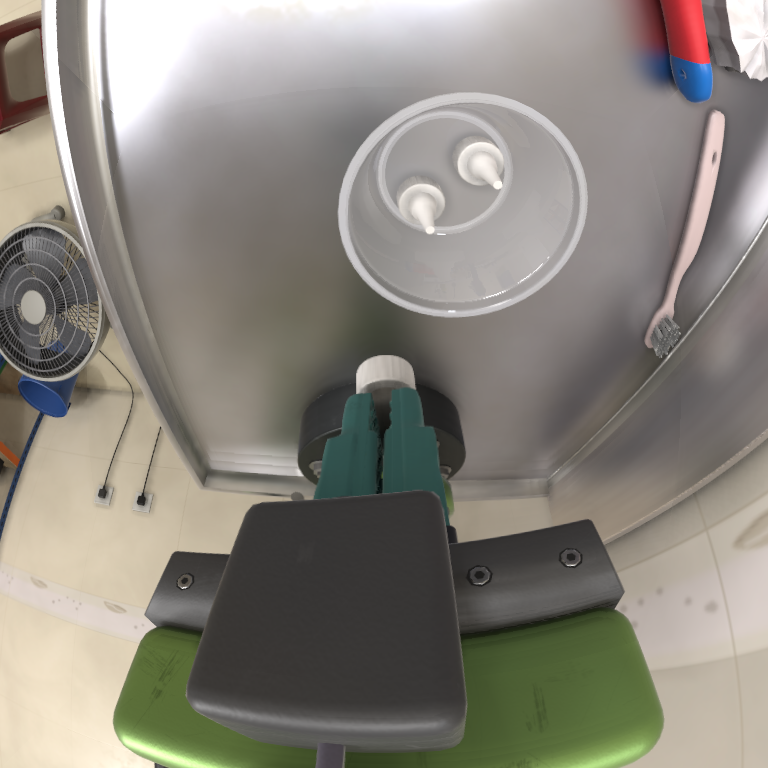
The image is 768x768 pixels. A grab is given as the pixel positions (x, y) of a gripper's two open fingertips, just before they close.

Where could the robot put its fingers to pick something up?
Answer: [[447, 188], [511, 141]]

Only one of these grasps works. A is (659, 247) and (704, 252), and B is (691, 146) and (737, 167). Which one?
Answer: A

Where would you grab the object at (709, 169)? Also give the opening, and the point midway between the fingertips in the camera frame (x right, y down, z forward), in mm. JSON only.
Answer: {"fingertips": [[668, 247], [701, 246]], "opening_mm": 39, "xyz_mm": [239, -109, 219]}

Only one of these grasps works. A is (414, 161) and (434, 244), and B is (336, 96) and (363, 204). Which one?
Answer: A

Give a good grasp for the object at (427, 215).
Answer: [[386, 213], [458, 194]]

